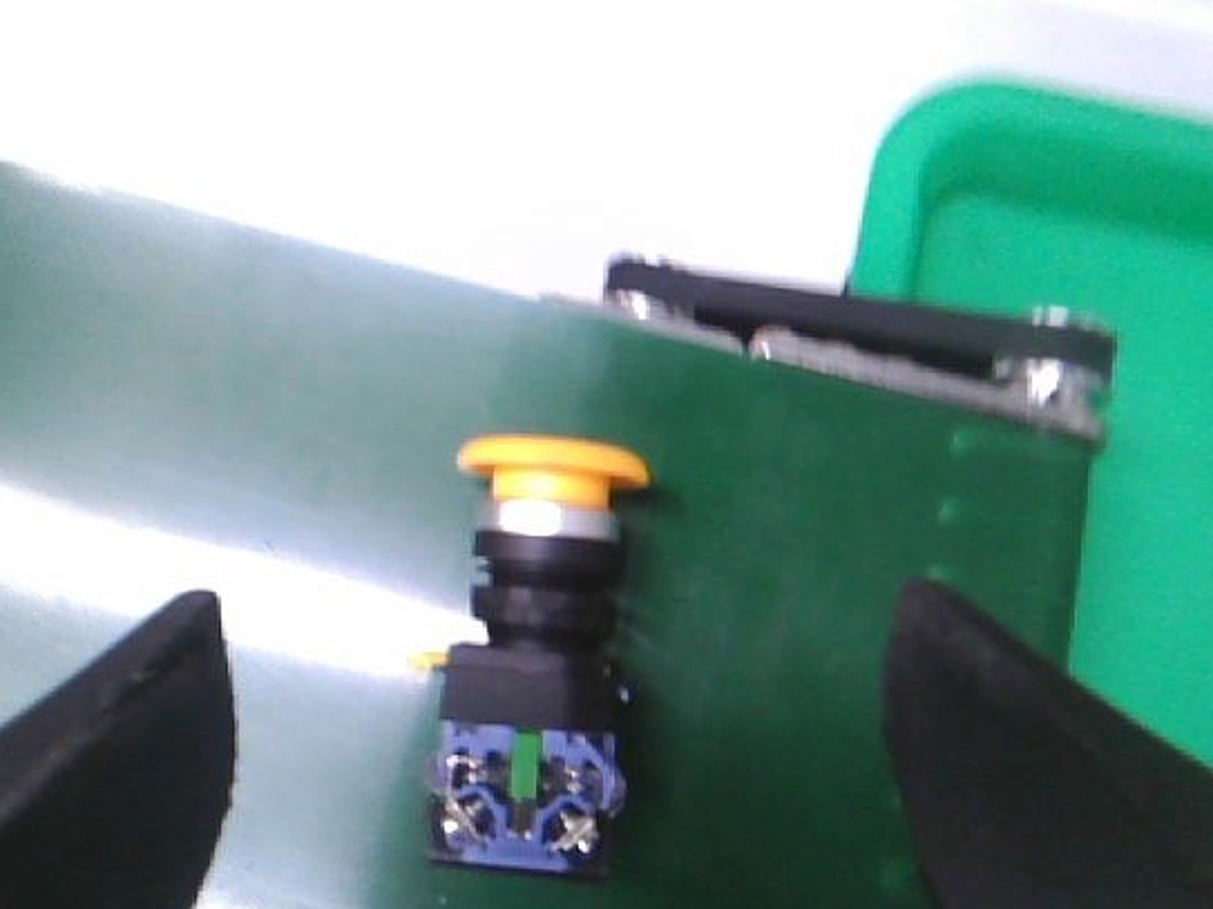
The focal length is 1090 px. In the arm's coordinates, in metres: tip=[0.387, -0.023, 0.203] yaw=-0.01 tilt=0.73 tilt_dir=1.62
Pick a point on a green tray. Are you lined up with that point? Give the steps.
Green tray: at (1017, 199)
Going straight down, the gripper lands at: (609, 723)
Offset right in the picture: about 0.123 m
Offset up in the picture: about 0.145 m
Picture right, in the arm's axes = (cos(yaw), sin(yaw)) = (cos(-0.01), sin(-0.01)) = (1.000, -0.010)
Picture up, in the arm's axes = (-sin(yaw), cos(yaw)) = (0.010, 1.000)
Move = offset right * picture right + offset up * picture up = 0.123 * (1.000, -0.010) + 0.145 * (0.010, 1.000) = (0.124, 0.144) m
New position = tip + move = (0.387, -0.023) + (0.124, 0.144) = (0.511, 0.121) m
Distance to move = sqrt(0.124^2 + 0.144^2) = 0.190 m
Lined up (within 0.02 m)? 0.190 >= 0.02, so no
